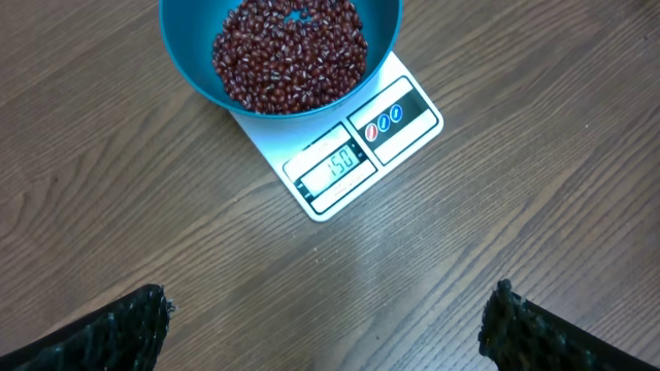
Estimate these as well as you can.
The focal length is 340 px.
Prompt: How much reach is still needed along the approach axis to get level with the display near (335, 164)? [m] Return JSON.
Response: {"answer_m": 0.208}

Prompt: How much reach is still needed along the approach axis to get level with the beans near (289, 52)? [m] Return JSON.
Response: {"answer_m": 0.219}

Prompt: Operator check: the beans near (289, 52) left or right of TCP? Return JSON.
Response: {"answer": "left"}

